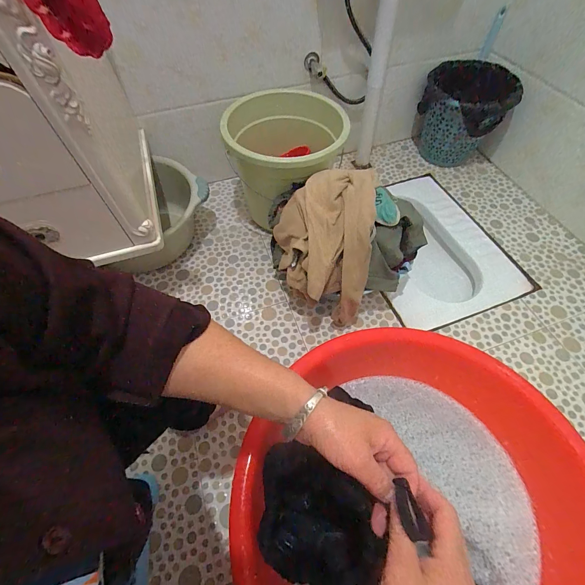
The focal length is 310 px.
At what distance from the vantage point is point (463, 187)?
105.8 centimetres

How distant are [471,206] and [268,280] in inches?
28.20

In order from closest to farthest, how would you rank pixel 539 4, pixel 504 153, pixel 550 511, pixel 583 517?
pixel 583 517, pixel 550 511, pixel 539 4, pixel 504 153

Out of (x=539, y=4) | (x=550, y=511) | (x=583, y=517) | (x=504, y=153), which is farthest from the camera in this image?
(x=504, y=153)

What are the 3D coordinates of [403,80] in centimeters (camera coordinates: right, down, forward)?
(36.2, -69.3, 101.0)

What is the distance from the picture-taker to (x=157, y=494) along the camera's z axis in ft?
1.963

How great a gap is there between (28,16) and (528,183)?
126.2cm

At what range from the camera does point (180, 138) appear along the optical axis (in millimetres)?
947

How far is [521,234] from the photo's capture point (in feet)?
3.082

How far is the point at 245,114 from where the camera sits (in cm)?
87.2

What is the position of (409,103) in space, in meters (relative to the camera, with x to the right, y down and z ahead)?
(0.405, -0.654, 1.069)

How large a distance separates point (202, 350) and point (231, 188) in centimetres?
89.0

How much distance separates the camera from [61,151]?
45.9cm

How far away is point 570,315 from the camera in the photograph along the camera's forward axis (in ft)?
2.601

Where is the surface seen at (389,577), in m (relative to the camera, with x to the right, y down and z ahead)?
(0.069, 0.203, 0.220)

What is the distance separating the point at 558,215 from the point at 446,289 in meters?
0.470

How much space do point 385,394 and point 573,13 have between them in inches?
43.05

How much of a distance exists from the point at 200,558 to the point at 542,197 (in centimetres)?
131.5

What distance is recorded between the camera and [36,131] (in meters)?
0.431

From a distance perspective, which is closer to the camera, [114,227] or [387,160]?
[114,227]

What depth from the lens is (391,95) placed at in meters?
1.032

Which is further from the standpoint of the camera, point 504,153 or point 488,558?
point 504,153
